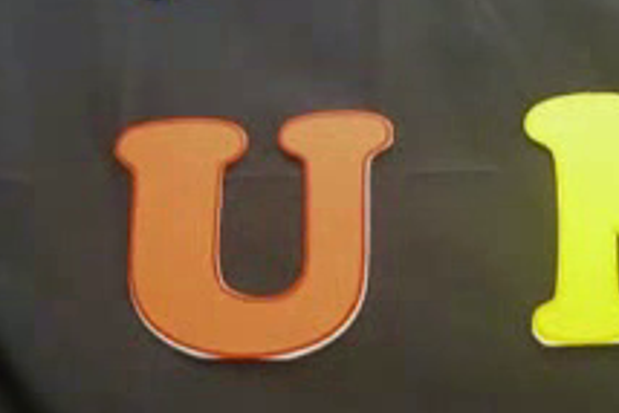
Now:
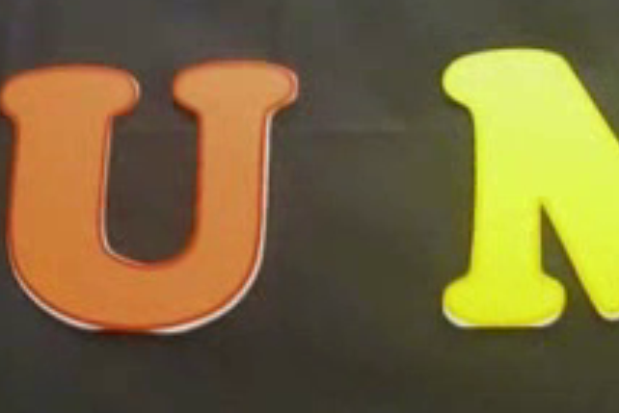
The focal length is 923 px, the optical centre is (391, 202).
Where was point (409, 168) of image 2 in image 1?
[496, 204]
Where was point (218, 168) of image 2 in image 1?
[323, 210]
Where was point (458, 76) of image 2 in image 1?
[538, 119]
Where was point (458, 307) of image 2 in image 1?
[546, 328]
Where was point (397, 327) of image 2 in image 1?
[490, 348]
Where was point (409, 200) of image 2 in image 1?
[497, 233]
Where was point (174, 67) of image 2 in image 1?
[279, 118]
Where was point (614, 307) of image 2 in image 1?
out of view
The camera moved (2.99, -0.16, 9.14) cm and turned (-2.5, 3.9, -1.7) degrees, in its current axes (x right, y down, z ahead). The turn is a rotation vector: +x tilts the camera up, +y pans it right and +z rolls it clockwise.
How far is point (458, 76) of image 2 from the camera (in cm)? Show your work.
Match in image 1: (538, 119)
Lens distortion: too large to triangulate
Estimated depth ~ 86.1 cm
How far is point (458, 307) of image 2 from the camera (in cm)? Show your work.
Match in image 1: (546, 328)
Lens distortion: too large to triangulate
Estimated depth ~ 84.3 cm
